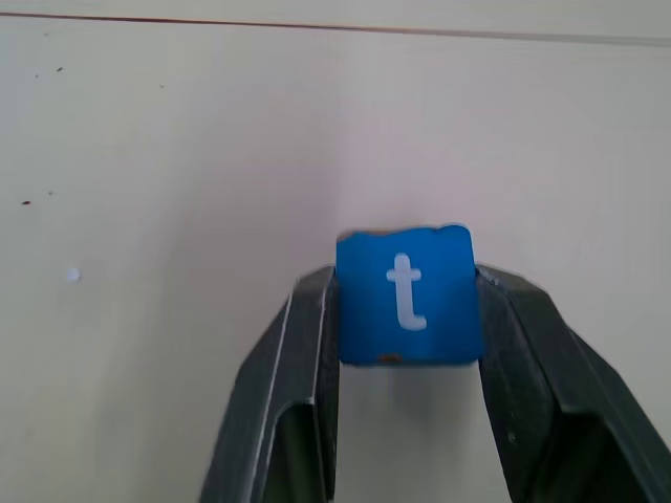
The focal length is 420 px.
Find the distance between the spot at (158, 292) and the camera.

approx. 0.113 m

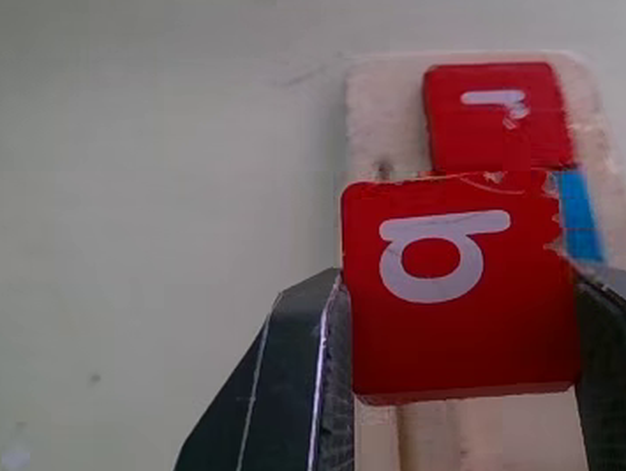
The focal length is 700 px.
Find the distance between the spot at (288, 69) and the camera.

approx. 0.180 m

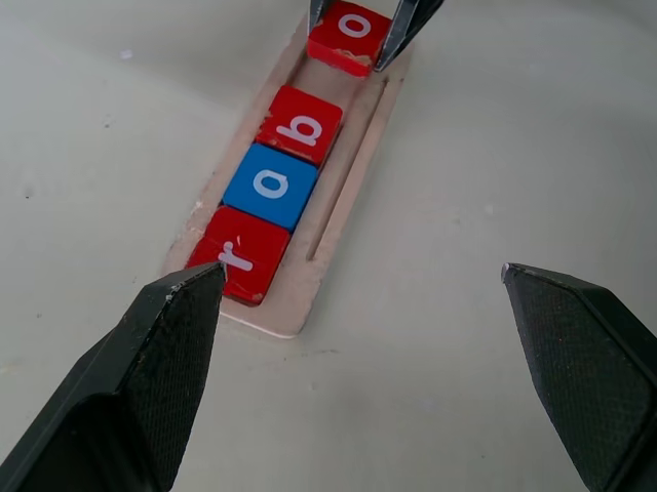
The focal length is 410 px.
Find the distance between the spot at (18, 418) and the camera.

approx. 0.135 m

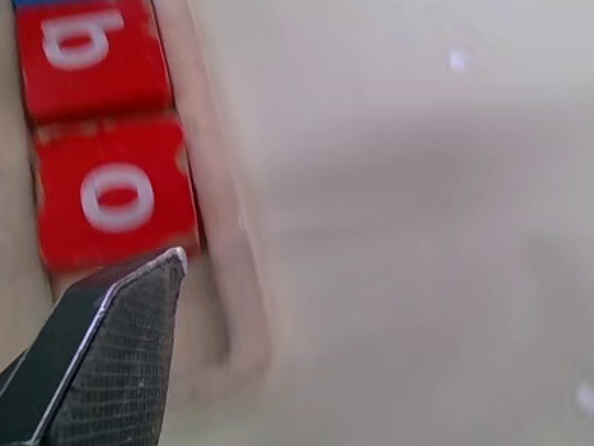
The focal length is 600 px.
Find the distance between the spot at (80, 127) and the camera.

approx. 0.135 m

